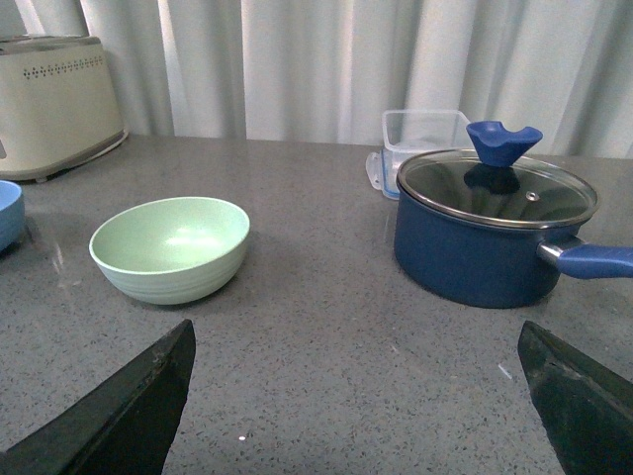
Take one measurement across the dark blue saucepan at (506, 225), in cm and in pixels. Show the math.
Actual size ≈ 16.8 cm
Opposite edges: (479, 123), (528, 304)
Apparent size = √((528 − 479)² + (304 − 123)²) = 188 px
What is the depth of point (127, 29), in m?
0.712
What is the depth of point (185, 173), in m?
0.630
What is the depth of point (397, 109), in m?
0.734
